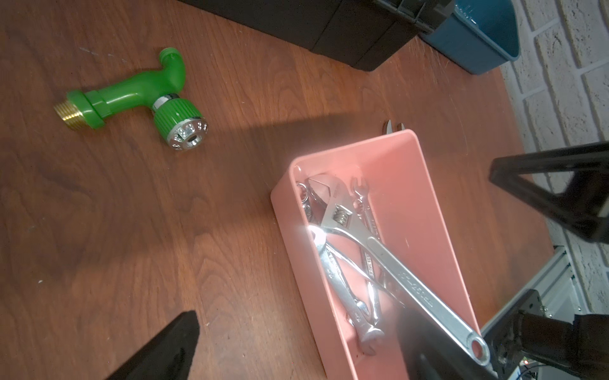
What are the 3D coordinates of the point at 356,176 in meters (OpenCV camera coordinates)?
(0.075, -0.020, 0.289)

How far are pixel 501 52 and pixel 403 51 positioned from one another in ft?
0.62

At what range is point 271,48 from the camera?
26.6cm

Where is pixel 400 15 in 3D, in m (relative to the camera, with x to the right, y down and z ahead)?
(0.101, -0.170, 0.217)

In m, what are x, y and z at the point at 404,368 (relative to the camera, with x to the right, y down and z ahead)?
(0.118, 0.188, 0.242)

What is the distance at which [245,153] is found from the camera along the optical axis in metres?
0.23

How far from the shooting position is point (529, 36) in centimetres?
50.9

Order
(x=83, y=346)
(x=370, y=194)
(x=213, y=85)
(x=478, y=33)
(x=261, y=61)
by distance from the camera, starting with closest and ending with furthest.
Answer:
1. (x=83, y=346)
2. (x=213, y=85)
3. (x=261, y=61)
4. (x=370, y=194)
5. (x=478, y=33)

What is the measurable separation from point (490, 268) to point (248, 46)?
52.9 cm

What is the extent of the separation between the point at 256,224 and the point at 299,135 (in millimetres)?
114

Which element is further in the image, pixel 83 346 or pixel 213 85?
pixel 213 85

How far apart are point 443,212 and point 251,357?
0.35 meters

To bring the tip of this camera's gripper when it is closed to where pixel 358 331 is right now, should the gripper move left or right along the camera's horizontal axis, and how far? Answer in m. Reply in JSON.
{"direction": "right", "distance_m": 0.068}

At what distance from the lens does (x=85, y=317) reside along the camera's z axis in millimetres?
164

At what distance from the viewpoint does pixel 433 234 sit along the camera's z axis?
23.9 centimetres

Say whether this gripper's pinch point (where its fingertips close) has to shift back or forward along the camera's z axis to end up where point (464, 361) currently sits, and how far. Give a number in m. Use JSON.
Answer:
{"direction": "back", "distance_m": 0.033}

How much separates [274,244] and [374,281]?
0.14m

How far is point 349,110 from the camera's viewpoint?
30.5cm

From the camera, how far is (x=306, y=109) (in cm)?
27.6

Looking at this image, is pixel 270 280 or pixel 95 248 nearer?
pixel 95 248

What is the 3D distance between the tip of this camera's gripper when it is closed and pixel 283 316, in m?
0.15

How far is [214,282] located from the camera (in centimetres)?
20.4

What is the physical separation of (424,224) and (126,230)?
29.8 centimetres

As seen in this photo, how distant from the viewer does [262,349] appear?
0.21 meters

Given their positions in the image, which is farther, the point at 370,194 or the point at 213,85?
the point at 370,194

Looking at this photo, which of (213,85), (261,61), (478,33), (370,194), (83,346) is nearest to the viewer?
(83,346)

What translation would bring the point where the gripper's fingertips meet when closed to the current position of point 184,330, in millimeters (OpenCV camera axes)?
(-46, 1, -11)
